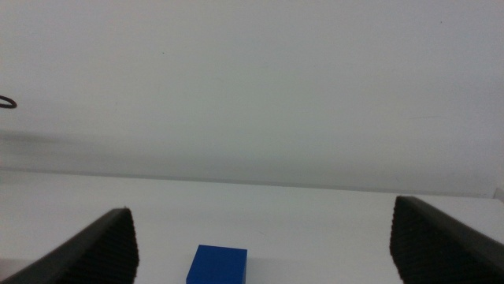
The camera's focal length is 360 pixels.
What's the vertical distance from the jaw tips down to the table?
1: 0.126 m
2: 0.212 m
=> 2
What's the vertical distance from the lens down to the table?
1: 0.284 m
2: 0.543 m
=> 1
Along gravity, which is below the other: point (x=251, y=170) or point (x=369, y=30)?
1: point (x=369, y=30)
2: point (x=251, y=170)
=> 2
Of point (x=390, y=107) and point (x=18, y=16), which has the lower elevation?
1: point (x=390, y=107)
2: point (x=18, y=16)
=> 1
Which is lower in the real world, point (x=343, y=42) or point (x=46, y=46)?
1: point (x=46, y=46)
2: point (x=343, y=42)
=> 1
